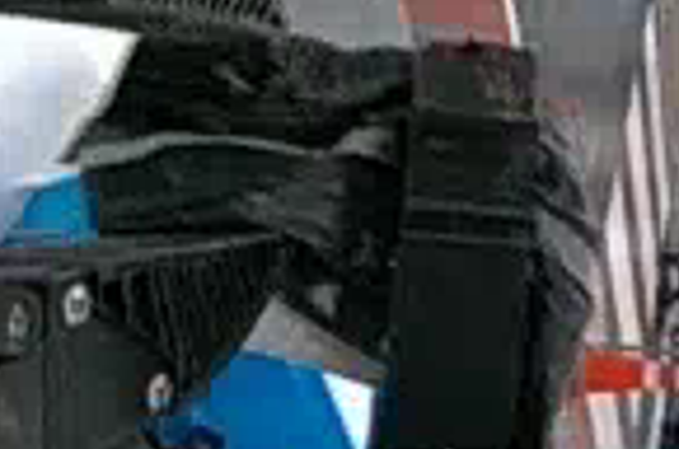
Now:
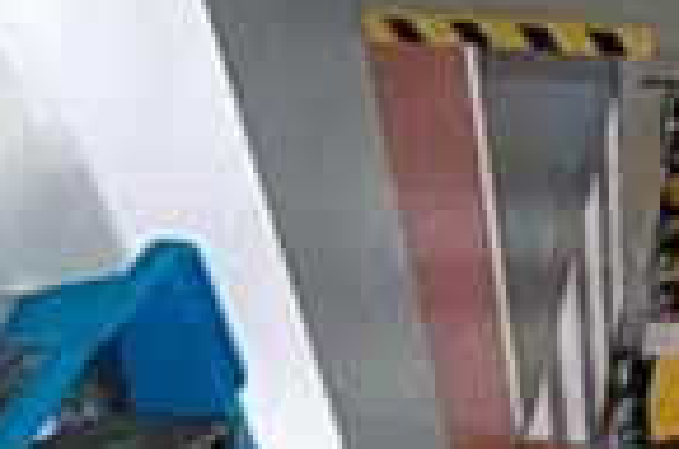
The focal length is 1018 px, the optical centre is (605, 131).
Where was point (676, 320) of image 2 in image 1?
out of view
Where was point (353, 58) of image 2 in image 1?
out of view
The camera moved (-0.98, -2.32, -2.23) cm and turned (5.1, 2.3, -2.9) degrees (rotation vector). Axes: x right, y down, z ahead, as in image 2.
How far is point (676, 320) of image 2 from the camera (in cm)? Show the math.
Same point in image 1: out of view, so can't triangulate
Depth by eye ~ 886.7 cm
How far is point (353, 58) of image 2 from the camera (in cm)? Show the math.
Same point in image 1: out of view, so can't triangulate
Depth by eye ~ 273.3 cm
